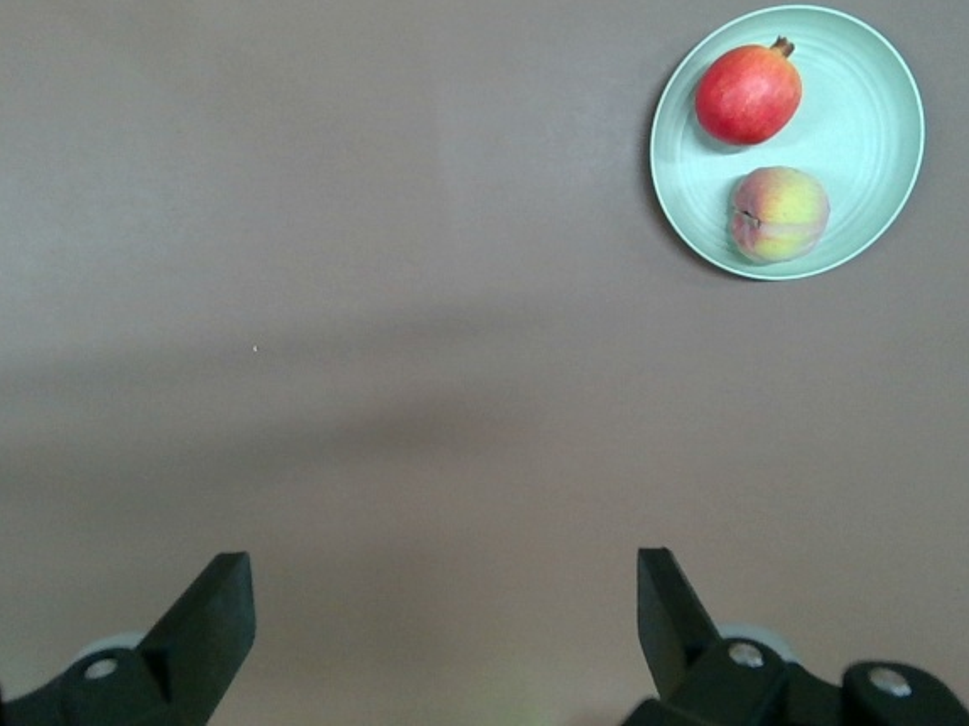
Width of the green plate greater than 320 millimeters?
No.

